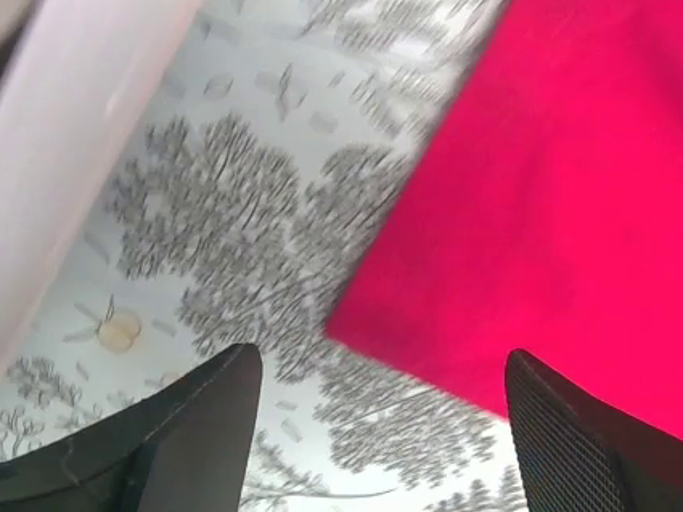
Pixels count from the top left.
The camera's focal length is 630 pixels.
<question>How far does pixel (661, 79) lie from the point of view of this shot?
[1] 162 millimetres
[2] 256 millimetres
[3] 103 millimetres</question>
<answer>1</answer>
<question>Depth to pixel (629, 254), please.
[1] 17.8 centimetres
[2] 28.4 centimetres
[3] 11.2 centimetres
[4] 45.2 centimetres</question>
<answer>1</answer>
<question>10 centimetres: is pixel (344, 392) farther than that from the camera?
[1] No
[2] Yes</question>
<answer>2</answer>
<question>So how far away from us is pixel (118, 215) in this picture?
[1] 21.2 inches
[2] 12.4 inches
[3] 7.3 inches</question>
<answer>3</answer>
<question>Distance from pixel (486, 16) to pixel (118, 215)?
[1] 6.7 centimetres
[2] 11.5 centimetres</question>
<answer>2</answer>
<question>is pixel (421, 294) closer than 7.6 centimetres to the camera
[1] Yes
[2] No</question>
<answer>2</answer>
